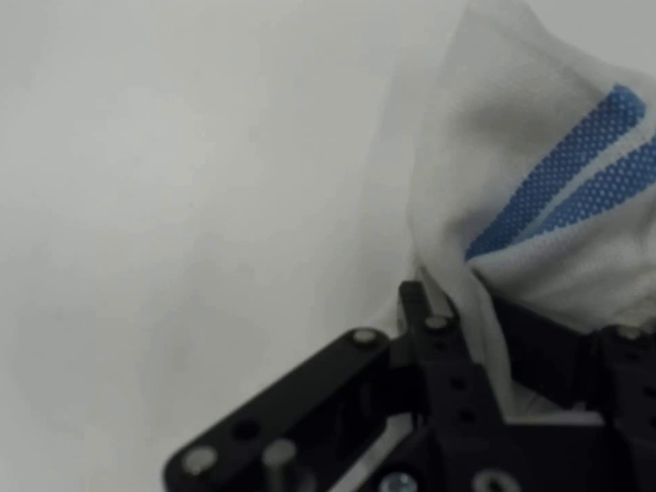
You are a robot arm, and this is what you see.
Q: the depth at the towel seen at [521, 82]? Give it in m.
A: Somewhere near 0.146 m.
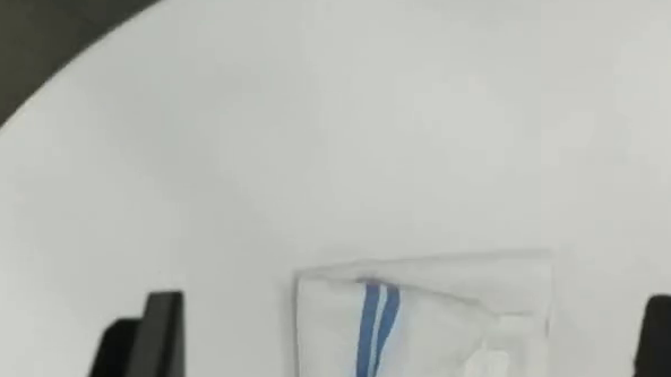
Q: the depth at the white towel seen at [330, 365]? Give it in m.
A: Somewhere near 0.615 m.
